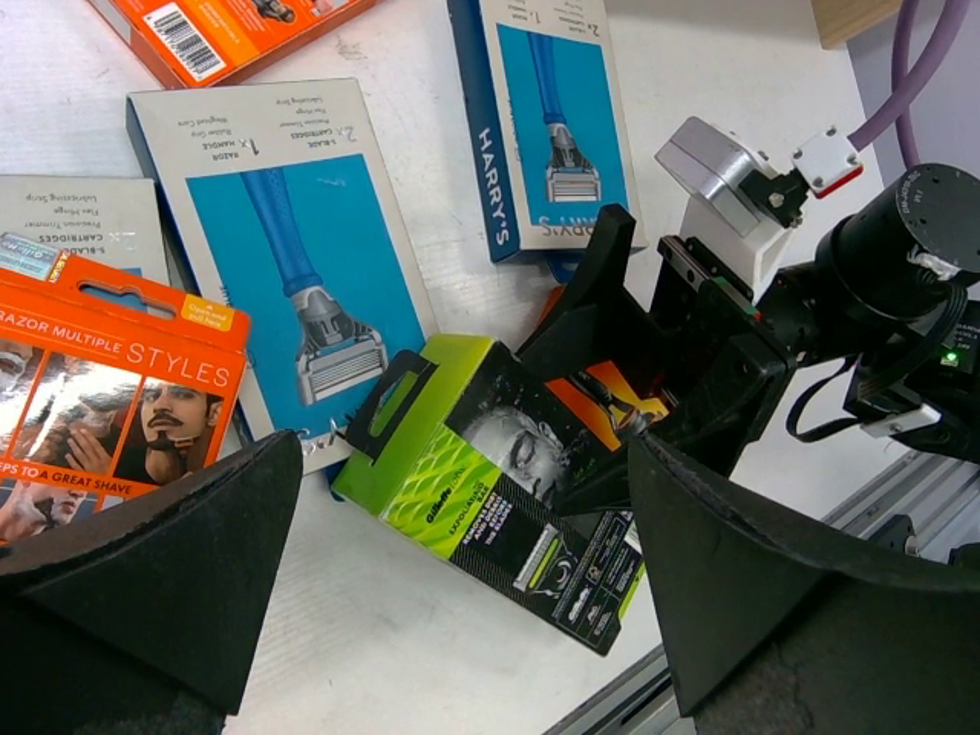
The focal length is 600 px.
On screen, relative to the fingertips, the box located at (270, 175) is higher.
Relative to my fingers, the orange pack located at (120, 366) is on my left.
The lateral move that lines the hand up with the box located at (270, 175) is 104 mm to the left.
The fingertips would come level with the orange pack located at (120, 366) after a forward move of 63 mm.
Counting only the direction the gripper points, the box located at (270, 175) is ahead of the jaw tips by 178 mm.
